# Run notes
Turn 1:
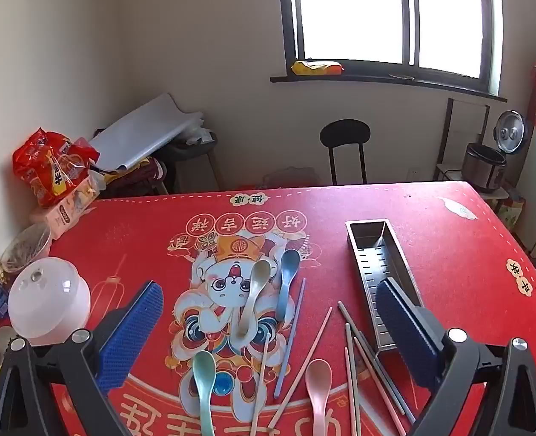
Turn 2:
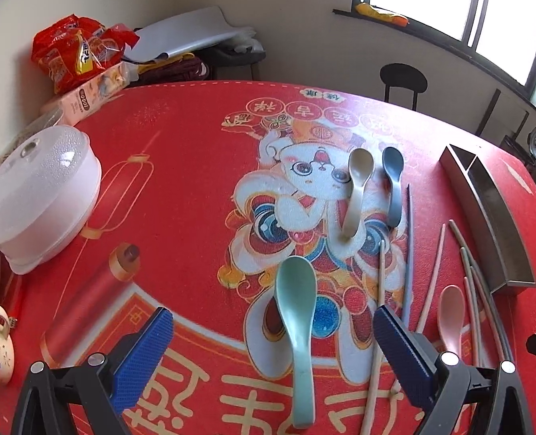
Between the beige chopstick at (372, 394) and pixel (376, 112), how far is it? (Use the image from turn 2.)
51.0 cm
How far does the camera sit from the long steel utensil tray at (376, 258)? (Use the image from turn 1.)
49.5 cm
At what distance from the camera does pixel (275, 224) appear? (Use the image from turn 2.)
26.3 cm
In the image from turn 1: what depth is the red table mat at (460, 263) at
44.6 cm
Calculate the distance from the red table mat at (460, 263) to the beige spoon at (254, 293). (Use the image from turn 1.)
43.8 cm
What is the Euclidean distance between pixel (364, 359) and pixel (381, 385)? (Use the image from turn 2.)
3.1 cm
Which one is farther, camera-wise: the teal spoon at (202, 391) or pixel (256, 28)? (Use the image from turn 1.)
pixel (256, 28)
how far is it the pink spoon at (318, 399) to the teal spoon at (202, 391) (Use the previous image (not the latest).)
16.1 cm
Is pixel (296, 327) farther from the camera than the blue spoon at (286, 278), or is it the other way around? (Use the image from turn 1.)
the blue spoon at (286, 278)
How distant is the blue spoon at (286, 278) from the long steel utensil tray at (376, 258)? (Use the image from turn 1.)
18.8 cm
